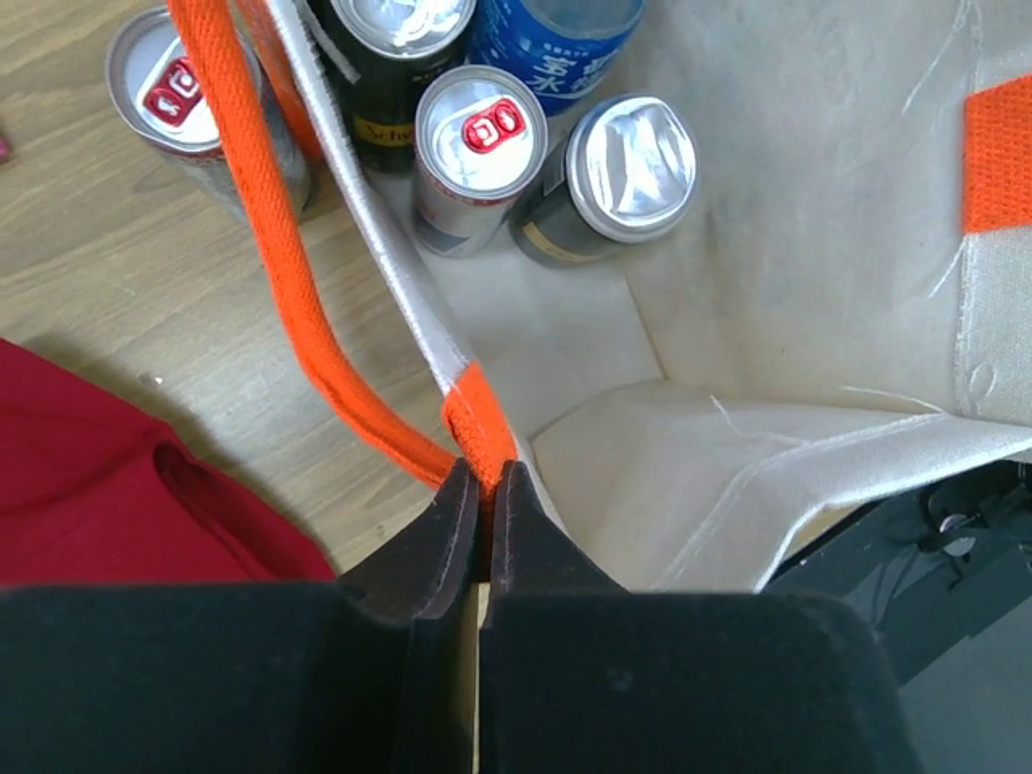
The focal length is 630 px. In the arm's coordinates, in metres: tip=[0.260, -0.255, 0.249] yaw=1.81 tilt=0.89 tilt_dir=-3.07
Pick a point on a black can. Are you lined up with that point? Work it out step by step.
Black can: pixel (615, 186)
Where the gripper would land, going straight down: (432, 426)
Gap right in the picture ≈ 0.060 m
Gap up in the picture ≈ 0.099 m
Picture right, in the arm's axes = (cos(yaw), sin(yaw)) = (cos(1.81), sin(1.81)) = (-0.237, 0.972)
Picture up, in the arm's axes = (-sin(yaw), cos(yaw)) = (-0.972, -0.237)
Move = gap right × picture right + gap up × picture up = 0.060 × (-0.237, 0.972) + 0.099 × (-0.972, -0.237) = (-0.110, 0.035) m
Goal = tip + move = (0.260, -0.255) + (-0.110, 0.035) = (0.150, -0.220) m
Length of the move = √((-0.110)² + 0.035²) = 0.115 m
Lined up (within 0.02 m)? 0.115 ≥ 0.02, so no
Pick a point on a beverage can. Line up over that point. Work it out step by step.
Beverage can: pixel (481, 129)
Where the gripper would land, going straight down: (432, 426)
Gap right in the picture ≈ 0.011 m
Gap up in the picture ≈ 0.121 m
Picture right, in the arm's axes = (cos(yaw), sin(yaw)) = (cos(1.81), sin(1.81)) = (-0.237, 0.972)
Picture up, in the arm's axes = (-sin(yaw), cos(yaw)) = (-0.972, -0.237)
Move = gap right × picture right + gap up × picture up = 0.011 × (-0.237, 0.972) + 0.121 × (-0.972, -0.237) = (-0.120, -0.018) m
Goal = tip + move = (0.260, -0.255) + (-0.120, -0.018) = (0.140, -0.273) m
Length of the move = √((-0.120)² + (-0.018)²) = 0.121 m
Already lined up (within 0.02 m)? 0.121 ≥ 0.02, so no
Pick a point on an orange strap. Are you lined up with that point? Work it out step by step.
Orange strap: pixel (997, 113)
Where the gripper would land, going straight down: (432, 426)
Gap right in the picture ≈ 0.137 m
Gap up in the picture ≈ 0.094 m
Picture right, in the arm's axes = (cos(yaw), sin(yaw)) = (cos(1.81), sin(1.81)) = (-0.237, 0.972)
Picture up, in the arm's axes = (-sin(yaw), cos(yaw)) = (-0.972, -0.237)
Move = gap right × picture right + gap up × picture up = 0.137 × (-0.237, 0.972) + 0.094 × (-0.972, -0.237) = (-0.124, 0.111) m
Goal = tip + move = (0.260, -0.255) + (-0.124, 0.111) = (0.136, -0.144) m
Length of the move = √((-0.124)² + 0.111²) = 0.166 m
Lined up (within 0.02 m)? 0.166 ≥ 0.02, so no
